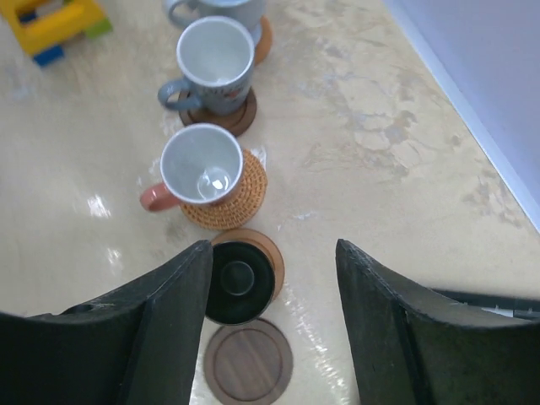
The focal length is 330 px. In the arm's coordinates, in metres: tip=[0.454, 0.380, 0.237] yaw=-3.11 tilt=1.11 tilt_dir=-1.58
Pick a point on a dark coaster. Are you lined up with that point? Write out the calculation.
Dark coaster: pixel (237, 122)
Spot straight below the gripper: (263, 265)
Gap right in the image ≈ -0.029 m
Gap up in the image ≈ 0.162 m
Image right, in the arm's axes = (cos(yaw), sin(yaw)) = (cos(-3.11), sin(-3.11)) = (-1.000, -0.032)
Image up, in the arm's axes = (-sin(yaw), cos(yaw)) = (0.032, -1.000)
Move = gap right × image right + gap up × image up = -0.029 × (-1.000, -0.032) + 0.162 × (0.032, -1.000) = (0.034, -0.161) m
Target = tip + move = (0.454, 0.380) + (0.034, -0.161) = (0.488, 0.219) m
Length of the move = √(0.034² + (-0.161)²) = 0.165 m
Lined up (within 0.02 m)? 0.165 ≥ 0.02, so no
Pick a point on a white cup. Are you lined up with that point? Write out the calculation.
White cup: pixel (201, 166)
Spot straight below the gripper: (263, 265)
Gap right in the image ≈ -0.064 m
Gap up in the image ≈ 0.102 m
Image right, in the arm's axes = (cos(yaw), sin(yaw)) = (cos(-3.11), sin(-3.11)) = (-1.000, -0.032)
Image up, in the arm's axes = (-sin(yaw), cos(yaw)) = (0.032, -1.000)
Move = gap right × image right + gap up × image up = -0.064 × (-1.000, -0.032) + 0.102 × (0.032, -1.000) = (0.067, -0.100) m
Target = tip + move = (0.454, 0.380) + (0.067, -0.100) = (0.521, 0.280) m
Length of the move = √(0.067² + (-0.100)²) = 0.120 m
Lined up (within 0.02 m)? 0.120 ≥ 0.02, so no
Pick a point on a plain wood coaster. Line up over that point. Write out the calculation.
Plain wood coaster: pixel (248, 358)
Spot straight below the gripper: (263, 265)
Gap right in the image ≈ -0.012 m
Gap up in the image ≈ -0.090 m
Image right, in the arm's axes = (cos(yaw), sin(yaw)) = (cos(-3.11), sin(-3.11)) = (-1.000, -0.032)
Image up, in the arm's axes = (-sin(yaw), cos(yaw)) = (0.032, -1.000)
Move = gap right × image right + gap up × image up = -0.012 × (-1.000, -0.032) + (-0.090) × (0.032, -1.000) = (0.009, 0.090) m
Target = tip + move = (0.454, 0.380) + (0.009, 0.090) = (0.463, 0.470) m
Length of the move = √(0.009² + 0.090²) = 0.090 m
Lined up before the move (within 0.02 m)? 0.090 ≥ 0.02, so no
